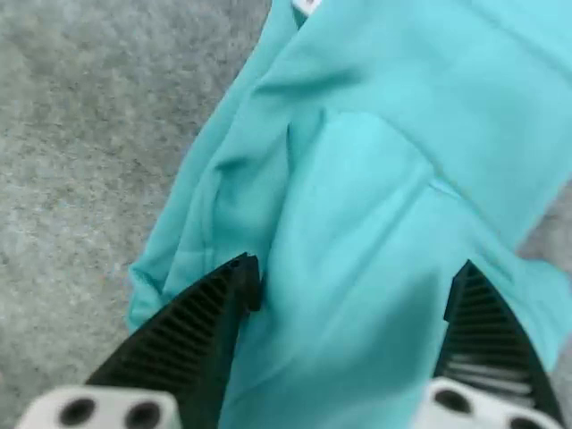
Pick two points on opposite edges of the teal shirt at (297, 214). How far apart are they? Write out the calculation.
Actual size ≈ 13.3 cm
Opposite edges: (161, 214), (541, 214)
Apparent size = 541 - 161 = 380 px
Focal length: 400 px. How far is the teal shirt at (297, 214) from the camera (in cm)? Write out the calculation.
Distance = focal length * actual size / apparent size = 400 * 13.3 / 380 = 14.0 cm
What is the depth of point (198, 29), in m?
0.132
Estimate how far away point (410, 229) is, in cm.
13.8
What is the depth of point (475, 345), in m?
0.088
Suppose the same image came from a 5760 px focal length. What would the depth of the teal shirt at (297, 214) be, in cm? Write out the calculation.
Distance = focal length * actual size / apparent size = 5760 * 13.3 / 380 = 201.6 cm
